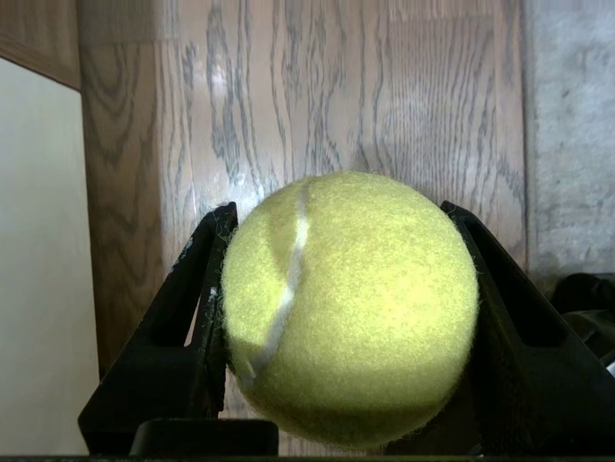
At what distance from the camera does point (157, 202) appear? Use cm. 53.2 centimetres
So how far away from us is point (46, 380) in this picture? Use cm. 34.4 centimetres
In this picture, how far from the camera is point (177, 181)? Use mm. 529 millimetres
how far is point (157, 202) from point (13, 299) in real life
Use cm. 24.4 centimetres
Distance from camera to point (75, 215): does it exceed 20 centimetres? yes
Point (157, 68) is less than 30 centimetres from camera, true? no
